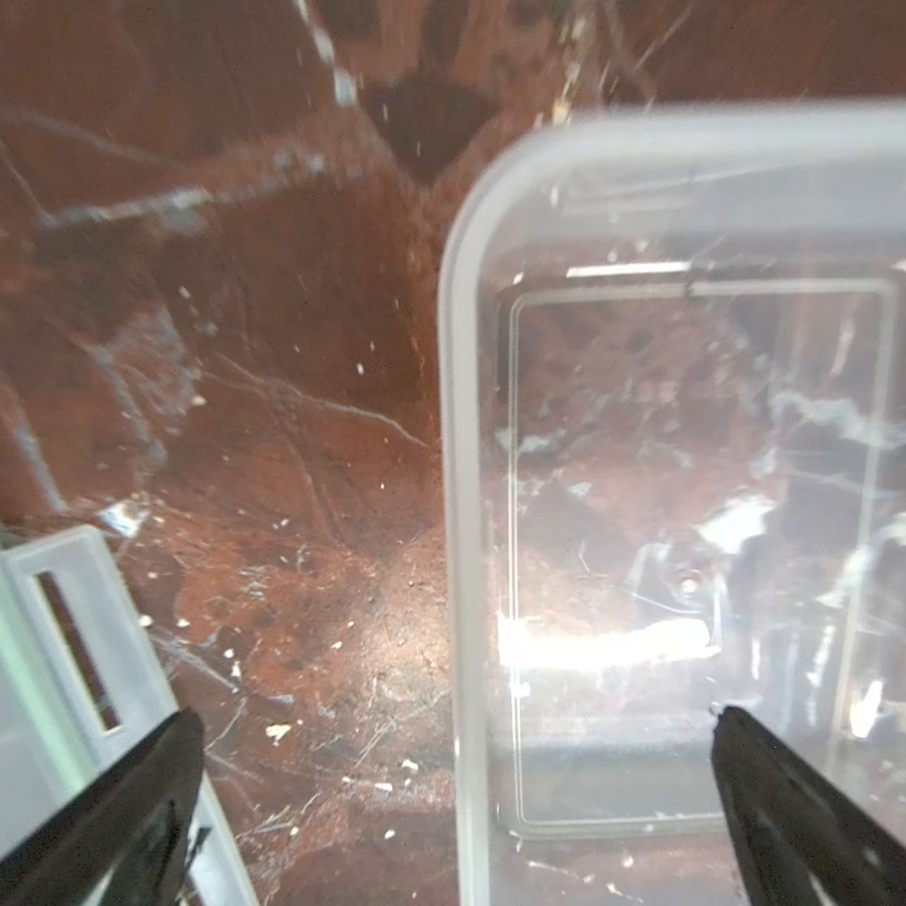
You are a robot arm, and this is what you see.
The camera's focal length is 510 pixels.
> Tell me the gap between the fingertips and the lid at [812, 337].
0.131 meters
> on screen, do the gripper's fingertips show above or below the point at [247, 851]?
above
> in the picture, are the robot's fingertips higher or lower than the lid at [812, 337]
lower
